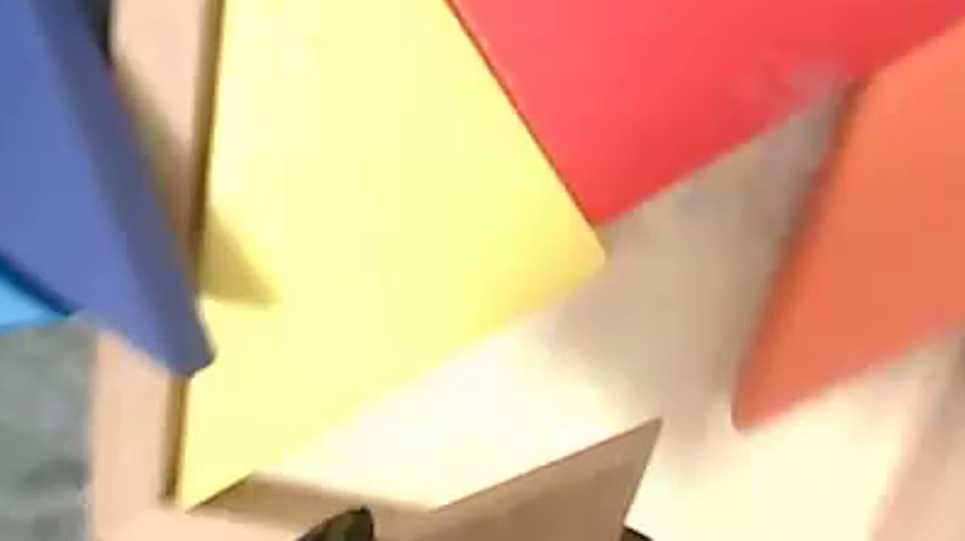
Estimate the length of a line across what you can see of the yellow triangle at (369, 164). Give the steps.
Actual size ≈ 4.3 cm
Opposite edges: (211, 150), (561, 183)
Size in the image = √((561 − 211)² + (183 − 150)²) = 352 px
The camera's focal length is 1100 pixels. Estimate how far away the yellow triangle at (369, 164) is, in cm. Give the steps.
Depth = focal length × actual size ÷ size in the image = 1100 × 4.3 ÷ 352 = 13.4 cm
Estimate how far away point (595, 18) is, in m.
0.126
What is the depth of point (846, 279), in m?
0.138
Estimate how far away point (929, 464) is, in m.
0.153
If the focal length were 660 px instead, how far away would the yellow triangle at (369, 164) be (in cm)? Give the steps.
Depth = focal length × actual size ÷ size in the image = 660 × 4.3 ÷ 352 = 8.1 cm
